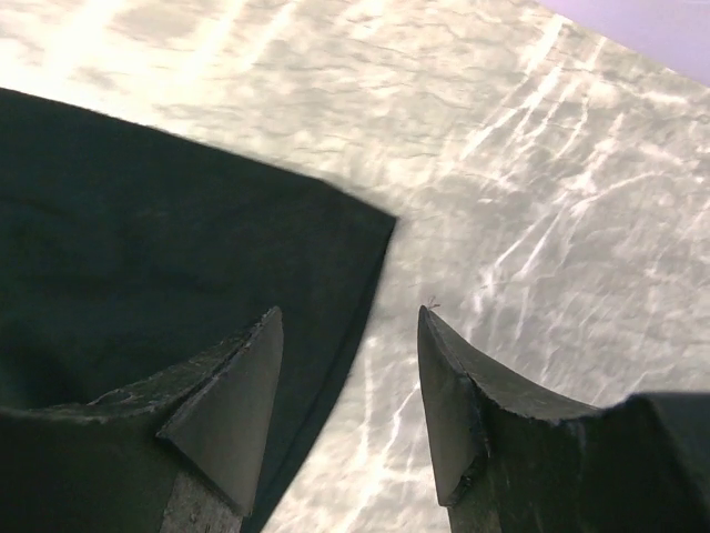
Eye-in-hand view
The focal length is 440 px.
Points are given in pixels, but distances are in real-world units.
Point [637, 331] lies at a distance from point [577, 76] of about 0.129 m.
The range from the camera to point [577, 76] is 0.196 m.
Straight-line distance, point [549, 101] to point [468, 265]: 0.083 m.
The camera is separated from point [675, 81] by 0.200 m.
